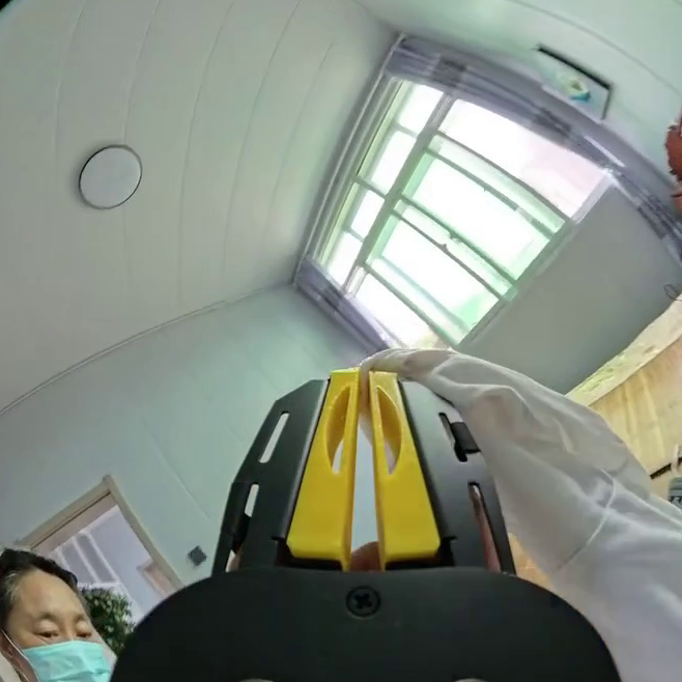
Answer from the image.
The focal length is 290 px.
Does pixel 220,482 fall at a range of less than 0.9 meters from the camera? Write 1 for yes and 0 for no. 0
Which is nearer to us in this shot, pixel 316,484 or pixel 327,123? Pixel 316,484.
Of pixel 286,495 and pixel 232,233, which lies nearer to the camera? Pixel 286,495.
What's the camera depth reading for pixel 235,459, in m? 2.01 meters.
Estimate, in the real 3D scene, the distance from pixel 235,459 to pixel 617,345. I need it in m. 2.97 meters.
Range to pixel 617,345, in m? 1.48 meters.
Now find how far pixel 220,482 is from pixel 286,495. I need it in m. 2.21 meters.
